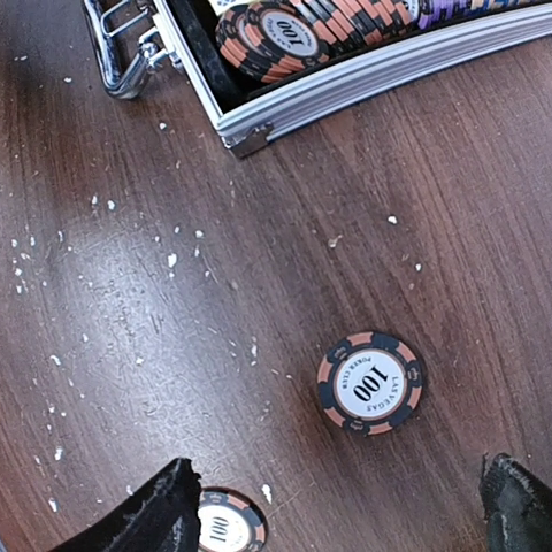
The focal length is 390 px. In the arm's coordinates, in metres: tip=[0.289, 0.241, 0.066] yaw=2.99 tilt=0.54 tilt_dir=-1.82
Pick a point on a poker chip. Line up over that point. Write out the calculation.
Poker chip: pixel (369, 374)
Spot straight below the gripper: (332, 427)
Error right in the image: about 0.015 m
Error up in the image: about 0.023 m
Image right, in the arm's axes = (cos(yaw), sin(yaw)) = (cos(2.99), sin(2.99)) = (-0.989, 0.151)
Image up, in the arm's axes = (-sin(yaw), cos(yaw)) = (-0.151, -0.989)
Move = error right * image right + error up * image up = 0.015 * (-0.989, 0.151) + 0.023 * (-0.151, -0.989) = (-0.018, -0.020) m
New position = tip + move = (0.289, 0.241) + (-0.018, -0.020) = (0.271, 0.221) m
Length of the move = sqrt((-0.018)^2 + (-0.020)^2) = 0.027 m
Already lined up (within 0.02 m)? 0.027 >= 0.02, so no
